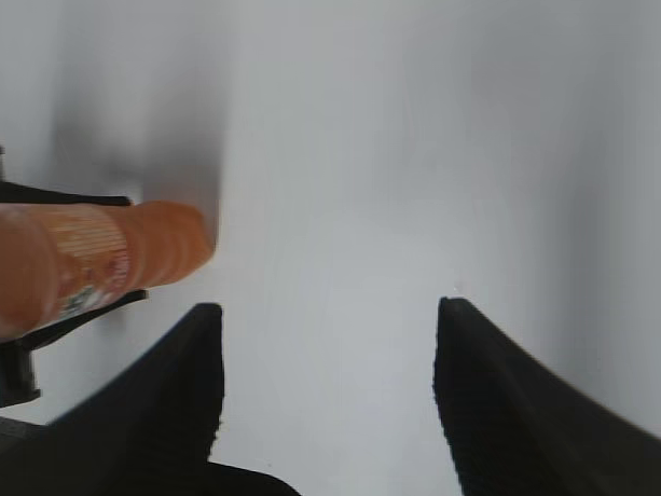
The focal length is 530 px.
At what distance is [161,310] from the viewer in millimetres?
417

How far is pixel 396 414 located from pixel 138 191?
25.5 cm

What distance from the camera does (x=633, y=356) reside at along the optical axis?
1.139ft

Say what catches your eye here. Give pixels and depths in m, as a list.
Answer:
- bottle (95, 262): 0.265 m

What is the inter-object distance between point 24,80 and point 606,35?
0.422 meters

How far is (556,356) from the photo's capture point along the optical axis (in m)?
0.358

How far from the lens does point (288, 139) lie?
37.8 centimetres

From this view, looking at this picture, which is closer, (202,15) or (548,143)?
(548,143)

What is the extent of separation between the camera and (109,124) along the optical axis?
0.407 metres

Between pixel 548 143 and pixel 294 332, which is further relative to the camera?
pixel 294 332

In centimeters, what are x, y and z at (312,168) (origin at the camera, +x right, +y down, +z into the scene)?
(-1.3, -5.7, 37.7)

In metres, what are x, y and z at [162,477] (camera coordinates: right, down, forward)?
(-0.025, 0.035, 0.082)

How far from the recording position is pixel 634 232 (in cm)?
33.8

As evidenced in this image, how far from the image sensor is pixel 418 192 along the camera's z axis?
36.3cm

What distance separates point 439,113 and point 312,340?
0.185 meters

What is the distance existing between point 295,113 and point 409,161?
0.087 meters

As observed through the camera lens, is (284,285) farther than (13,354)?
Yes

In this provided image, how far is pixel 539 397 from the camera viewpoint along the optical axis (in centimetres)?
8.1
